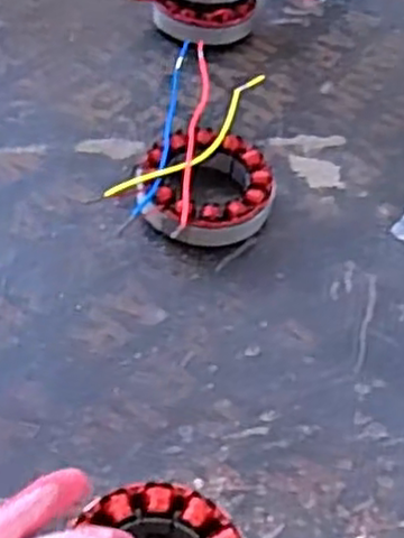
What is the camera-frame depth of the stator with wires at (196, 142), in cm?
54.4
